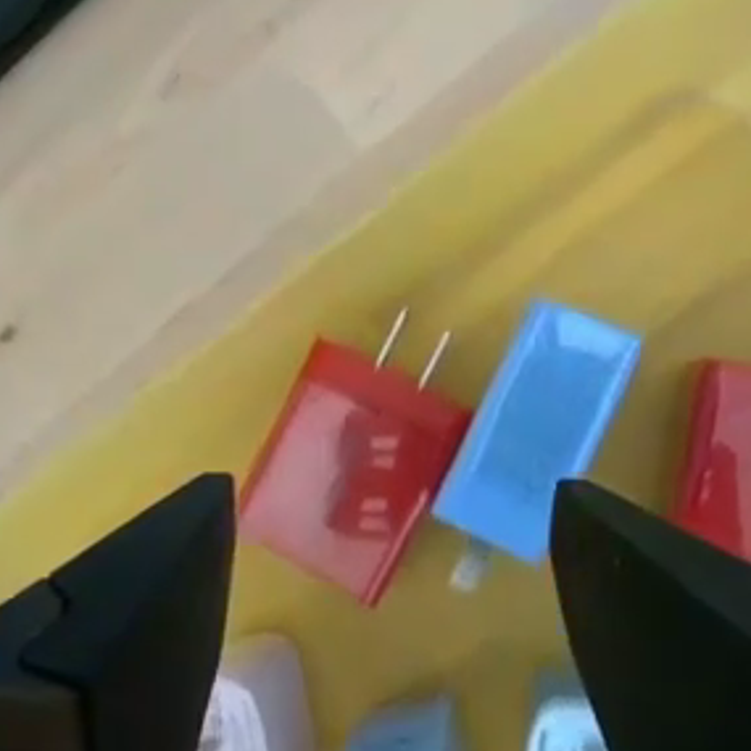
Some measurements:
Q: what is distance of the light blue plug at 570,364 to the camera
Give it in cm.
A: About 18.8 centimeters
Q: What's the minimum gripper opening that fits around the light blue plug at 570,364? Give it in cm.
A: About 2.7 centimeters
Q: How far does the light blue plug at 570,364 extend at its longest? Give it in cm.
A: About 5.4 centimeters
